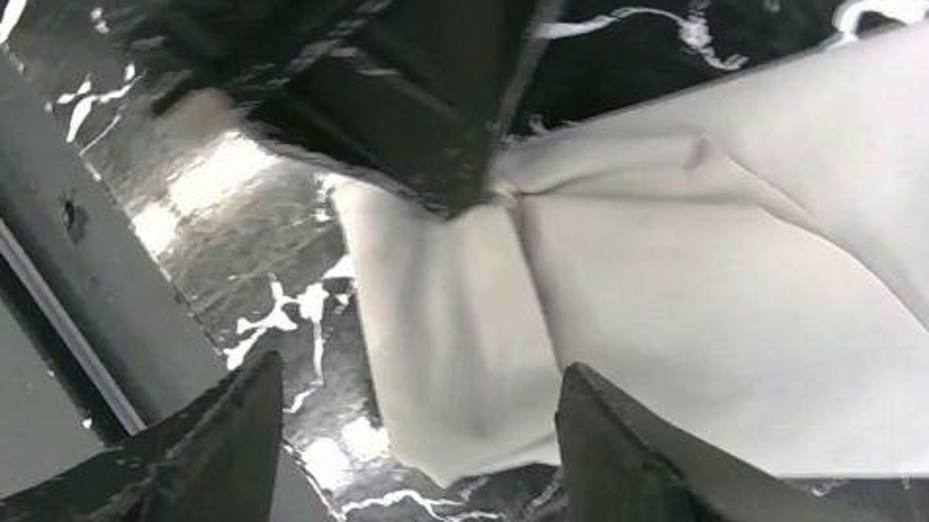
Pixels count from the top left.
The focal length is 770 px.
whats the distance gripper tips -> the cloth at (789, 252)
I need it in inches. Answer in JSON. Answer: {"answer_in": 4.0}
